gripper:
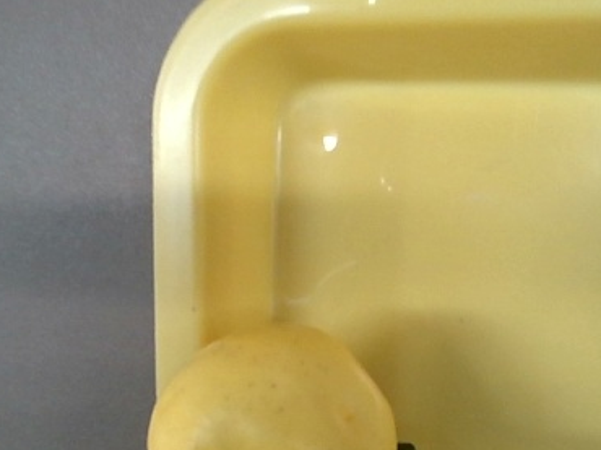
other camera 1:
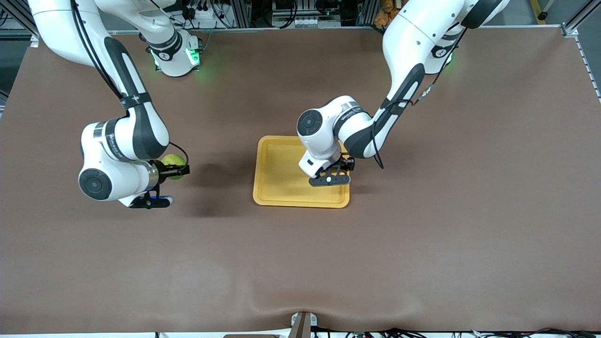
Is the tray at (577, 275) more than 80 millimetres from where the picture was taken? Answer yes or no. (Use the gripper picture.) Yes
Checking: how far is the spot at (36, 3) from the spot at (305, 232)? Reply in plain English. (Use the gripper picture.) The spot at (36, 3) and the spot at (305, 232) are 118 millimetres apart.
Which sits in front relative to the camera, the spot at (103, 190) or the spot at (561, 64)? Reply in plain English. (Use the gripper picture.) Depth-wise, of the spot at (103, 190) and the spot at (561, 64), the nearer is the spot at (561, 64).
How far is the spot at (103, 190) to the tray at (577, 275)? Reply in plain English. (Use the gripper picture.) The spot at (103, 190) and the tray at (577, 275) are 148 millimetres apart.
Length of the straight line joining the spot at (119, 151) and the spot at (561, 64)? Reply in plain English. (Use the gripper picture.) The distance from the spot at (119, 151) to the spot at (561, 64) is 134 millimetres.
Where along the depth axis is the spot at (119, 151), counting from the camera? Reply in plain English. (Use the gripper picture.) The spot at (119, 151) appears at a camera distance of 207 millimetres.
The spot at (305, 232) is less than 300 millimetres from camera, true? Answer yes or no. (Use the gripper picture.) Yes
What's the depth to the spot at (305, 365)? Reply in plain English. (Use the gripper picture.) Along the camera's viewing axis, the spot at (305, 365) is 142 millimetres out.
